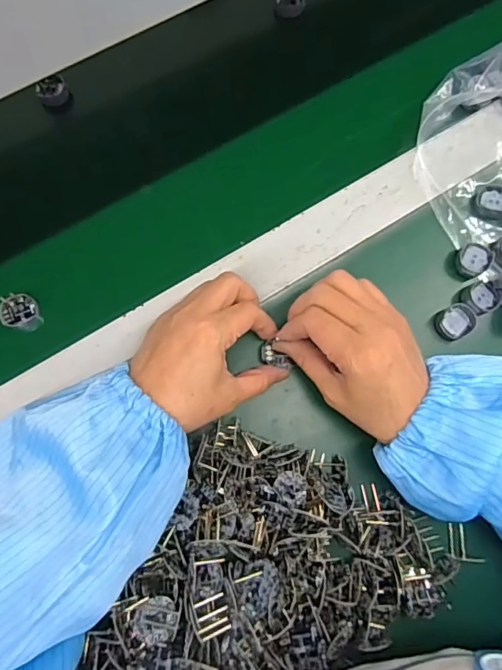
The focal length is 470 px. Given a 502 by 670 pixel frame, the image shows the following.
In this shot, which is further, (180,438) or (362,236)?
(362,236)

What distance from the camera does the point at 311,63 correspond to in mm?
617

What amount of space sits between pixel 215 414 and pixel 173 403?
35mm

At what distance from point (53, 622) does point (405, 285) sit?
1.126 feet

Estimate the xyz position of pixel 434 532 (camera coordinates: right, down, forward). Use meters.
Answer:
(0.136, 0.146, 0.374)

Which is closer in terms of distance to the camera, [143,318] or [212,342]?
[212,342]

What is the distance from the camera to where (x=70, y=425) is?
284 millimetres

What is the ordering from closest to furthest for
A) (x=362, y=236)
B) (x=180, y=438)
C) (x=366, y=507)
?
(x=180, y=438) → (x=366, y=507) → (x=362, y=236)

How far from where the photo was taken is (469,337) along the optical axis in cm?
40.7

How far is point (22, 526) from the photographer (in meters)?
0.281

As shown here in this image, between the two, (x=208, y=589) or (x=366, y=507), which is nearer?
(x=208, y=589)

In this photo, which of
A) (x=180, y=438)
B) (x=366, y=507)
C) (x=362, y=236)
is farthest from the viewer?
(x=362, y=236)

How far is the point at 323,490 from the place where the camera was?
1.083 ft

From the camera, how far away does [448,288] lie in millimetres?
406

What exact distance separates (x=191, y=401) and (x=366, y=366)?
113 mm

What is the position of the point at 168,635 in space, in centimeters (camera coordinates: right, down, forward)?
(-5.3, 19.0, 31.5)

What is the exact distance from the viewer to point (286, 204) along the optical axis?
447mm

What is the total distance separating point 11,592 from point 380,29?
99.0cm

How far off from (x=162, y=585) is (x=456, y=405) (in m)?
0.233

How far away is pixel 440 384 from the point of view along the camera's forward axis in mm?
327

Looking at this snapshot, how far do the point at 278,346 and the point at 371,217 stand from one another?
145 millimetres

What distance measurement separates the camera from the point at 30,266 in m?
0.404

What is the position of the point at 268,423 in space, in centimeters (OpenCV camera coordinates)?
(1.3, 6.8, 37.5)
